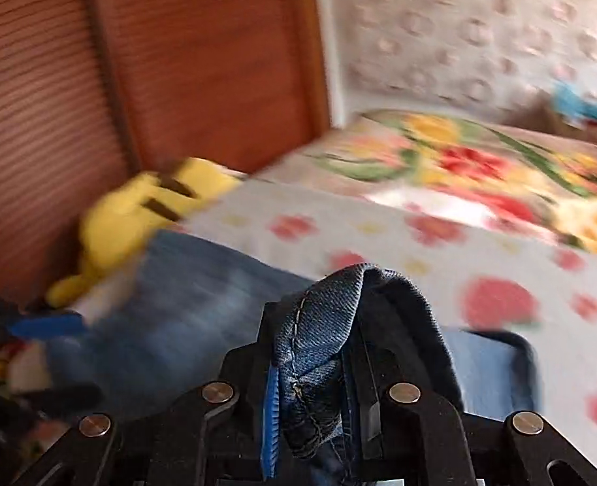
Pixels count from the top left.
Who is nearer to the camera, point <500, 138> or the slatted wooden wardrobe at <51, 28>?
slatted wooden wardrobe at <51, 28>
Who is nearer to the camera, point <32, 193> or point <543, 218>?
point <32, 193>
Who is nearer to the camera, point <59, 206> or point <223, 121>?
point <59, 206>
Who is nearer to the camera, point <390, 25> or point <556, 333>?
point <556, 333>
